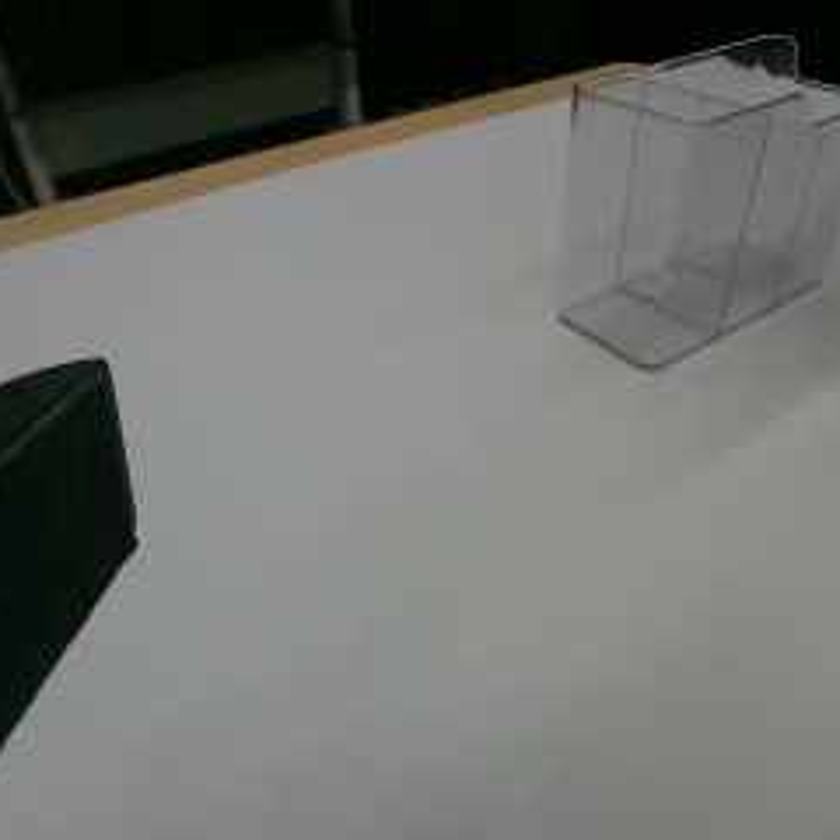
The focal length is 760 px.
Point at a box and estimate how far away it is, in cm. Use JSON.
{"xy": [719, 194], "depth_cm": 28.5}
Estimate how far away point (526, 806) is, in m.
0.183
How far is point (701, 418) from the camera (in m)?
0.296
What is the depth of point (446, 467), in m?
0.281
